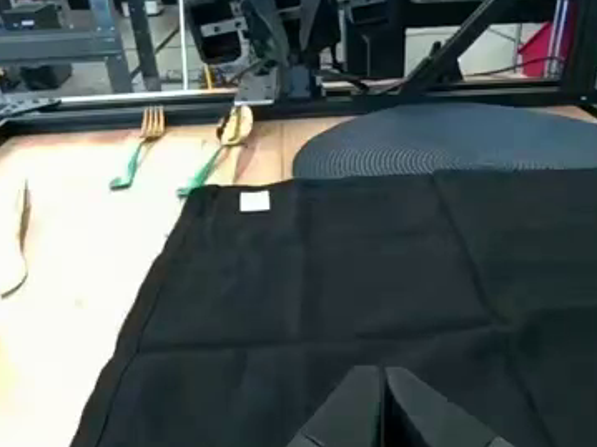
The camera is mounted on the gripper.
Q1. How far ahead along the tool axis is the small white label located at (251, 198) from the TCP in metres? Tell me briefly.
A1. Around 0.338 m forward.

Q2. How far forward until the jaws are level with the cloth located at (596, 304) in metres? Tell me briefly.
A2. It's 0.194 m.

Q3. how far sideways is the cloth located at (596, 304) from the tool tip
In metres, please. Tell me briefly.
A3. It comes to 0.142 m to the right.

